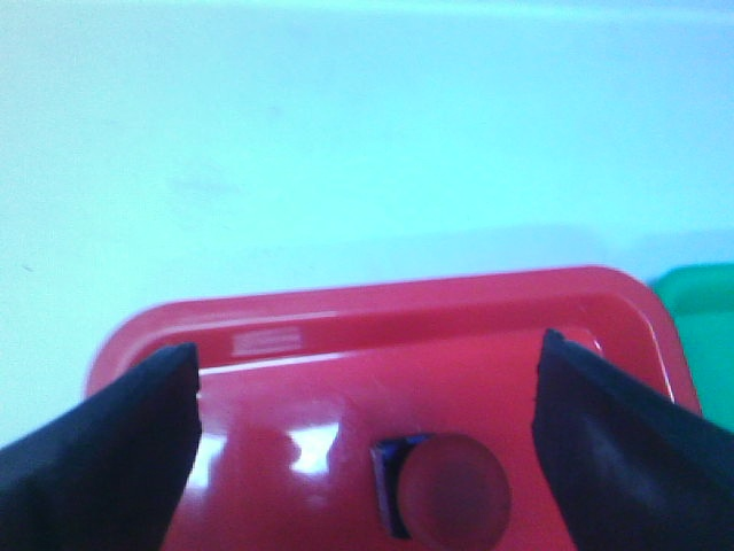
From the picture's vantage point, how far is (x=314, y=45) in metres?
0.327

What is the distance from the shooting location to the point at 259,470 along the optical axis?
0.254 m

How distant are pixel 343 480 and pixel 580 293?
0.144m

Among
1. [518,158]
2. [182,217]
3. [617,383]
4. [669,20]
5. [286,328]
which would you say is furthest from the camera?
[669,20]

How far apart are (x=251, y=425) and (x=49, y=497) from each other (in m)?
0.202

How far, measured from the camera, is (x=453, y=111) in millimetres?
331

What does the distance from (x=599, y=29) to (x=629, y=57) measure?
27mm

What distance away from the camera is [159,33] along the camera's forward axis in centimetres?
31.2

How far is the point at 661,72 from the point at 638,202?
3.79 inches

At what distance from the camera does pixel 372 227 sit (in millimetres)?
301

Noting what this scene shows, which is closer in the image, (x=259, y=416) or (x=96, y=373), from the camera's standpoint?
(x=96, y=373)

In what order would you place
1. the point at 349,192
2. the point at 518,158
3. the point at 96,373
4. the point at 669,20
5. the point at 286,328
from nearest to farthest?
the point at 96,373 → the point at 286,328 → the point at 349,192 → the point at 518,158 → the point at 669,20

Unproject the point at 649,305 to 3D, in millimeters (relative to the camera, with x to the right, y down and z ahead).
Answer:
(140, 28, 281)

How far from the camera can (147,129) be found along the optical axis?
0.968 feet

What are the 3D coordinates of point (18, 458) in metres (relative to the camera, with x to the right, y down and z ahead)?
(-0.041, 0.025, 0.067)

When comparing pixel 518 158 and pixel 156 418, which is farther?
pixel 518 158

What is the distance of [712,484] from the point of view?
0.066 m

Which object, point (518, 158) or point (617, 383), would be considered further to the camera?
point (518, 158)

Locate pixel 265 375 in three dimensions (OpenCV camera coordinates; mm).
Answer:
(-48, 59, 266)

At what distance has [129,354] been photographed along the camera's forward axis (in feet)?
0.753

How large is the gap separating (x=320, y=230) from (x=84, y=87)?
0.470 ft

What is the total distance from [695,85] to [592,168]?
102mm

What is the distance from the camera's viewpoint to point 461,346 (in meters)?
0.287
